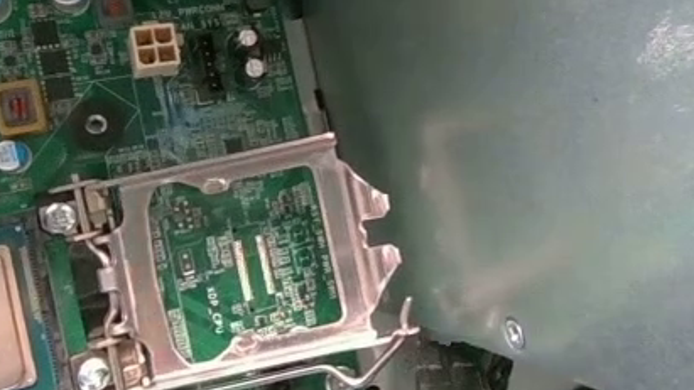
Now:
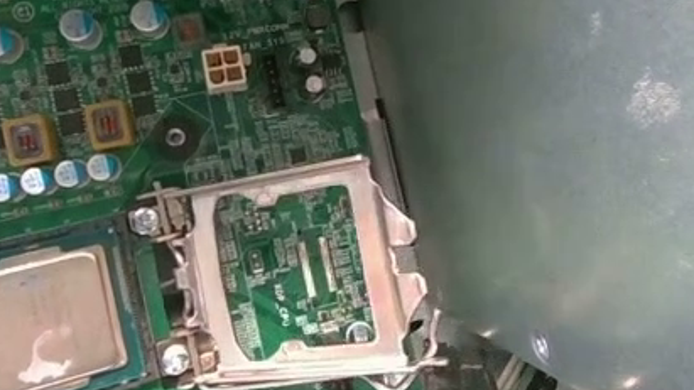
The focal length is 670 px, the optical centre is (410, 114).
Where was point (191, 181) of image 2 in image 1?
[114, 173]
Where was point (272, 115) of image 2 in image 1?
[206, 102]
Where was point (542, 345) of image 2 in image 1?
[516, 332]
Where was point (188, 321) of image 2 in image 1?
[113, 328]
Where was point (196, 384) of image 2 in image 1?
out of view
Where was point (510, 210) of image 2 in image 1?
[482, 189]
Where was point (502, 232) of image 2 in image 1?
[470, 215]
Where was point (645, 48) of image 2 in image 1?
out of view
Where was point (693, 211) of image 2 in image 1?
out of view
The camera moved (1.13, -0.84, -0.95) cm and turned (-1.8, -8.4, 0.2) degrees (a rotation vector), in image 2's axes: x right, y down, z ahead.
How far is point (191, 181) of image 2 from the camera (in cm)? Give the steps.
Match in image 1: (114, 173)
Lens distortion: small
Corrected for the turn = (114, 173) rotated by (1.8, 8.4, -0.2) degrees = (226, 150)
Shift in x = 226 - 191 = 35 px
Pixels from centre = 226 - 410 = -184 px
Depth = (focal length * move right - pixels from centre * move ahead) / shift = (670 * 1.13 - (-184) * (-0.95)) / 35 = (757.1 - 174.8) / 35 = 582.3 / 35 = 16.6 cm
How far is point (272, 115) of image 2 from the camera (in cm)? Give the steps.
Match in image 1: (206, 102)
Lens distortion: small
Corrected for the turn = (206, 102) rotated by (1.8, 8.4, -0.2) degrees = (309, 82)
Shift in x = 309 - 272 = 37 px
Pixels from centre = 309 - 410 = -101 px
Depth = (focal length * move right - pixels from centre * move ahead) / shift = (670 * 1.13 - (-101) * (-0.95)) / 37 = (757.1 - 95.95) / 37 = 661.15 / 37 = 17.9 cm
